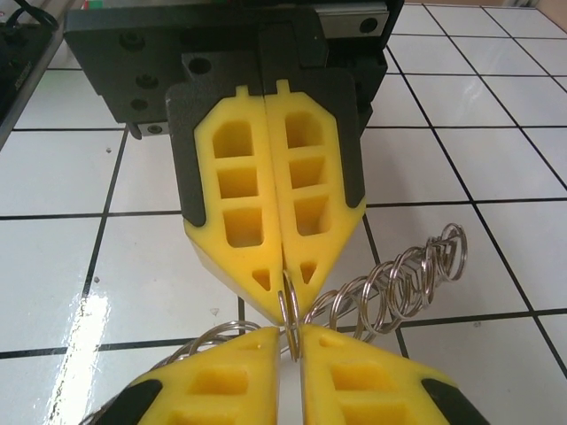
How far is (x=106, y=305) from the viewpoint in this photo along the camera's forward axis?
221 millimetres

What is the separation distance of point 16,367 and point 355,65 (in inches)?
9.35

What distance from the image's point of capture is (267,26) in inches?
3.94

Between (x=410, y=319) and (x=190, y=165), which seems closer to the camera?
(x=190, y=165)

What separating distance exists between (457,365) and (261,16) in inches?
8.71

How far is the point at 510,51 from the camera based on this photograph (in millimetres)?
476

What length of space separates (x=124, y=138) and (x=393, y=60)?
333mm

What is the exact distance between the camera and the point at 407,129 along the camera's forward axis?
0.354m

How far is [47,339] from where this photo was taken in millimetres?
206

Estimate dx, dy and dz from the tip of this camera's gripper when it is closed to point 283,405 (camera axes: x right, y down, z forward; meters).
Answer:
(-0.002, 0.072, 0.102)

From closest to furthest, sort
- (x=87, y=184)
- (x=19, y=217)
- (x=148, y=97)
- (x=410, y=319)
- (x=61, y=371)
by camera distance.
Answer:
(x=148, y=97) < (x=61, y=371) < (x=410, y=319) < (x=19, y=217) < (x=87, y=184)

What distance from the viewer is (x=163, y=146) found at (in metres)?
0.312

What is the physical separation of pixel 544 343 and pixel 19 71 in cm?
51.4

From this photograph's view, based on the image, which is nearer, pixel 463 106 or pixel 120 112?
pixel 120 112

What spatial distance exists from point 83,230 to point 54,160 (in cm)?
8.4

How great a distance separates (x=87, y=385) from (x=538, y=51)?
2.084ft

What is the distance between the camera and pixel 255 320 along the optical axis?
0.223m

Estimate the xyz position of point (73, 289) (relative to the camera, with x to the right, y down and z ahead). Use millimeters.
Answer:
(-137, 48, 226)

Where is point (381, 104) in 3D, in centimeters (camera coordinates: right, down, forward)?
(10.6, -12.0, 37.7)

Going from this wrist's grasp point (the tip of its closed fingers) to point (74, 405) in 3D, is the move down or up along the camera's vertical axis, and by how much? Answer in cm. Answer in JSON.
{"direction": "down", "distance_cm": 6.8}

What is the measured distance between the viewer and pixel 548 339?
23.0 centimetres

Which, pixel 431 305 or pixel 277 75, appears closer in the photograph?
pixel 277 75

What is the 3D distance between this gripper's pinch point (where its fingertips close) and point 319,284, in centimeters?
1.8

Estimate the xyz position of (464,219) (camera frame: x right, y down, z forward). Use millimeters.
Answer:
(150, 2, 288)

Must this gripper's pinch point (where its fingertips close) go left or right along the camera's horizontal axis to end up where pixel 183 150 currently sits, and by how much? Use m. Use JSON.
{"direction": "left", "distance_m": 0.028}

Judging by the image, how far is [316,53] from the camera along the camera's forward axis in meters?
0.101

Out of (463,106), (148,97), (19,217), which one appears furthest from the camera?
(463,106)
